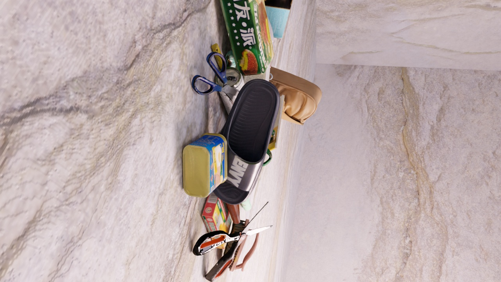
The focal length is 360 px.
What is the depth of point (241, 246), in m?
0.86
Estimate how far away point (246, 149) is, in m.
0.67
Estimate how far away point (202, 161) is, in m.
0.63
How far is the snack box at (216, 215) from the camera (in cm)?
81.8
